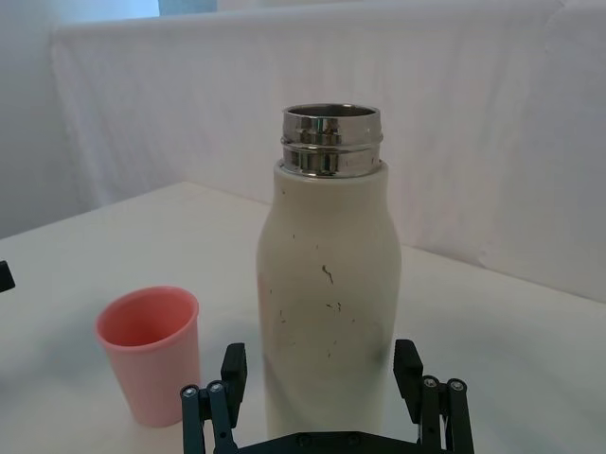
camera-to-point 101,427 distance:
11in
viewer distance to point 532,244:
17in
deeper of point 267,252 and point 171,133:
point 171,133
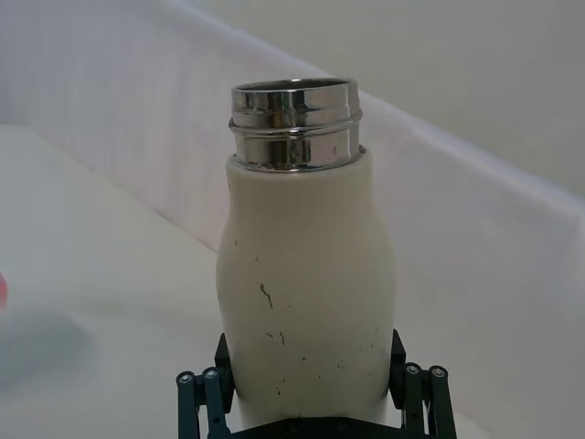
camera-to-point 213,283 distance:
19in
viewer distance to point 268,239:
4in
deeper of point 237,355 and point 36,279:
point 36,279
